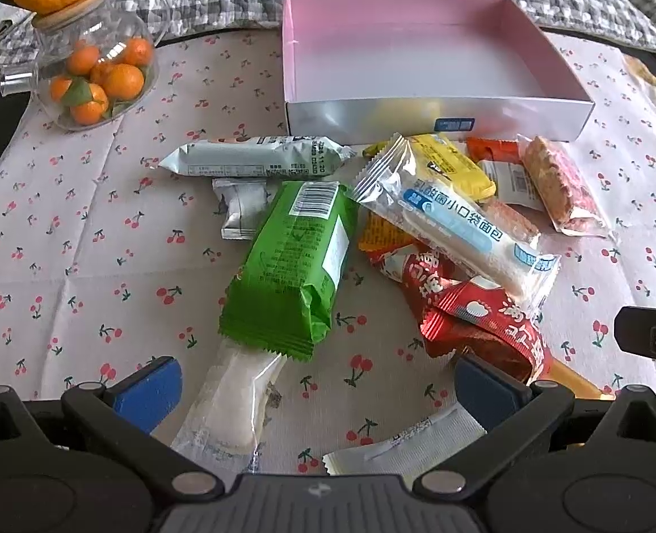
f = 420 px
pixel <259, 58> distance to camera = 396 millimeters
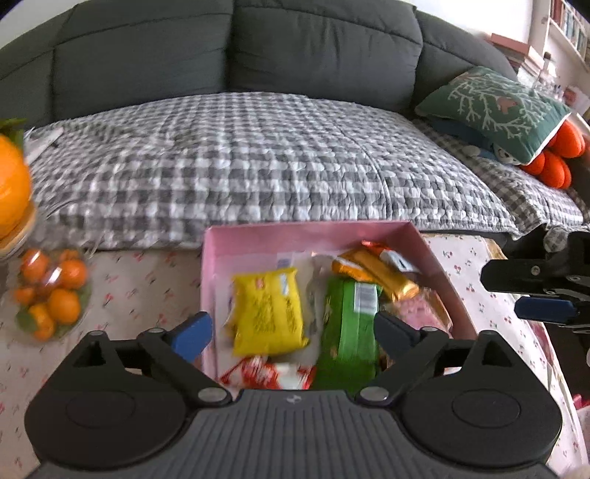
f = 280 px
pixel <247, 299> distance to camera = 229 millimeters
